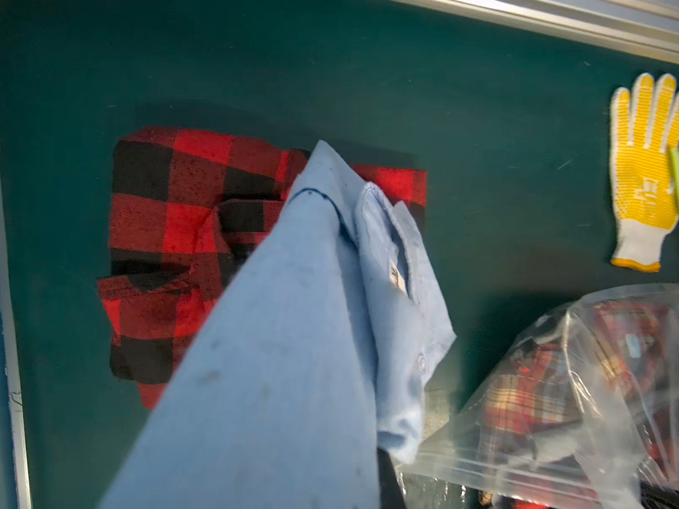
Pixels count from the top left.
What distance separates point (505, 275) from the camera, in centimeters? It's 32 cm away.
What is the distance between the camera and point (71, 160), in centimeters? It's about 27 cm away.
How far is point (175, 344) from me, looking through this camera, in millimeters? Depth: 251 mm.
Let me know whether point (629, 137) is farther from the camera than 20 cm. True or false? True.
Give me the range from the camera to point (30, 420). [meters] Roughly 0.28 m.
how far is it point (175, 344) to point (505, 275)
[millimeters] Straight line: 348 mm.
